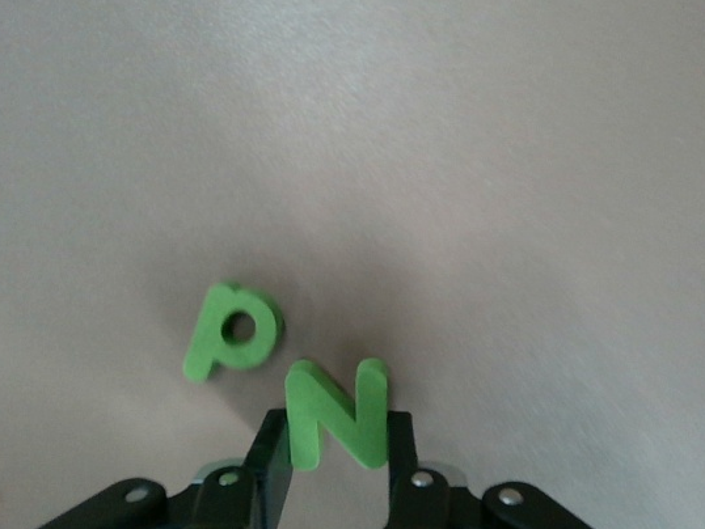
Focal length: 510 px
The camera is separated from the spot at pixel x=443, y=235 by 0.156 metres.
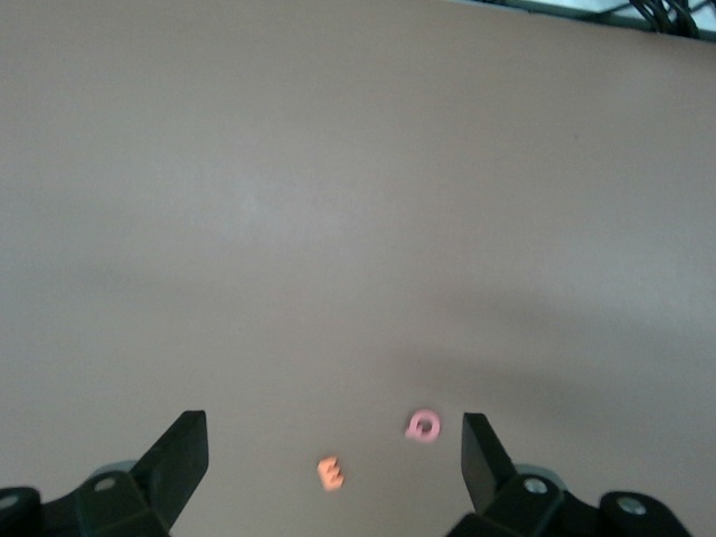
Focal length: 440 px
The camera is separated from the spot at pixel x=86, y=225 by 0.519 metres.
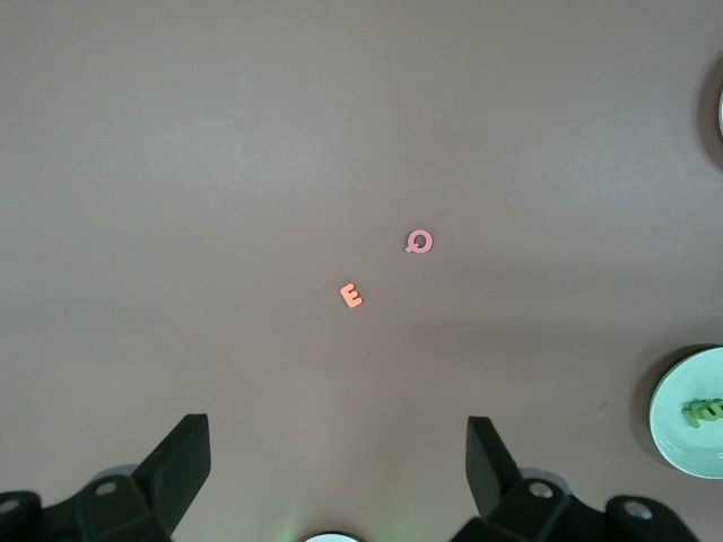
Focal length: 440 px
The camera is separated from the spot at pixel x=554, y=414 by 0.647 metres.
